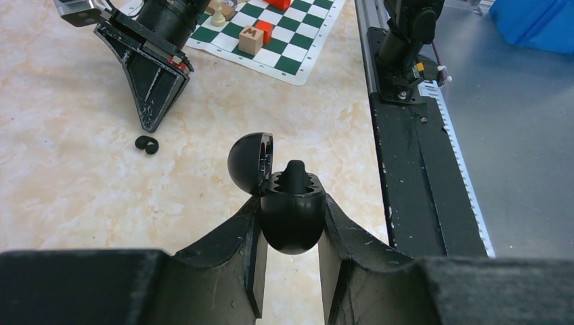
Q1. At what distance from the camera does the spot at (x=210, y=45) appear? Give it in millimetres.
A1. 472

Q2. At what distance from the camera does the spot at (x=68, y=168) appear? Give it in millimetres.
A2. 324

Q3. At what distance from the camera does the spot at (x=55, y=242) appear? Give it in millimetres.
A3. 282

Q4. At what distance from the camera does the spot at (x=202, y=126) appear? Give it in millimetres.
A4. 385

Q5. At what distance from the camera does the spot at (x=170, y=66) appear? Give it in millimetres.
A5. 331

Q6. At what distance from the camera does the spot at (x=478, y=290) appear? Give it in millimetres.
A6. 31

